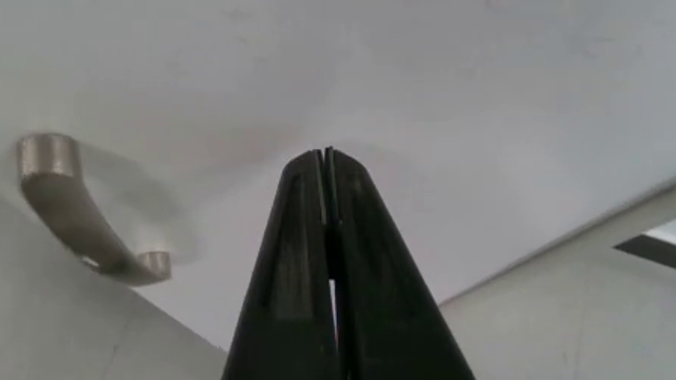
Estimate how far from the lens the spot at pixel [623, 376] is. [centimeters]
85.9cm

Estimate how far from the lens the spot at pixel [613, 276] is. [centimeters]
92.2cm

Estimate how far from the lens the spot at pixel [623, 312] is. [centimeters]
90.2cm

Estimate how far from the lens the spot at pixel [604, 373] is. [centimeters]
86.0cm

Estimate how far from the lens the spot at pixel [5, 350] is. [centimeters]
84.2cm

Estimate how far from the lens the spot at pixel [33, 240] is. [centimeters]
92.2cm

